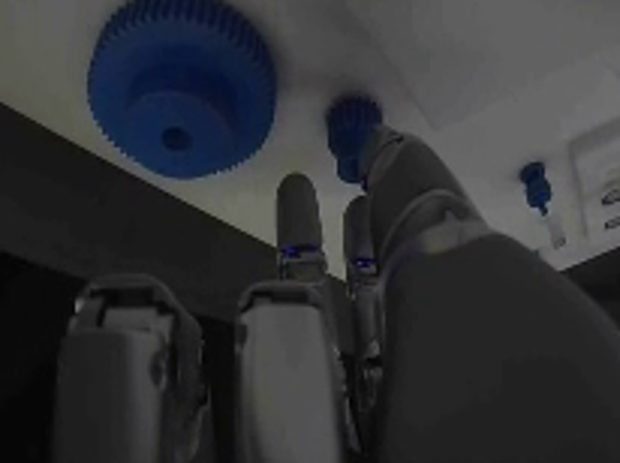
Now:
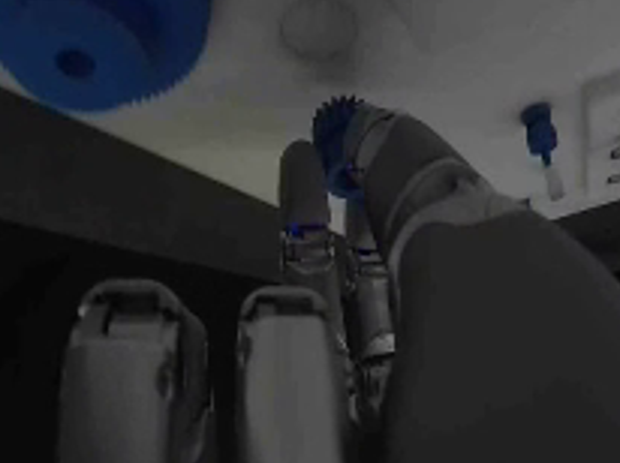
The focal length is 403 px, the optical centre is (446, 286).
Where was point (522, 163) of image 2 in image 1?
[524, 216]
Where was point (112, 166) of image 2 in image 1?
[179, 228]
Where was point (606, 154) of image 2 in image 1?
[599, 201]
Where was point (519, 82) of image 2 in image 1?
[514, 147]
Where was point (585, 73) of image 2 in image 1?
[569, 133]
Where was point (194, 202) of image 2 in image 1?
[245, 263]
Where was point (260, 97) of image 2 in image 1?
[307, 170]
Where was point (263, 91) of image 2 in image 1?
[310, 165]
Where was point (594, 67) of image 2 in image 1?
[576, 127]
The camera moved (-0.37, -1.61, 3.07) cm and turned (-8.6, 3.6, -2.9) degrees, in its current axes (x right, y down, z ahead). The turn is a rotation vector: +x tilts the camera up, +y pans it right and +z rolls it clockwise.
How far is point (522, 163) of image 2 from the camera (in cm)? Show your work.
Same point in image 1: (524, 216)
Lens distortion: too large to triangulate
Depth: about 21.9 cm
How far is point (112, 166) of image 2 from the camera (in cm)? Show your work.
Same point in image 1: (179, 228)
Lens distortion: too large to triangulate
Depth: about 13.4 cm
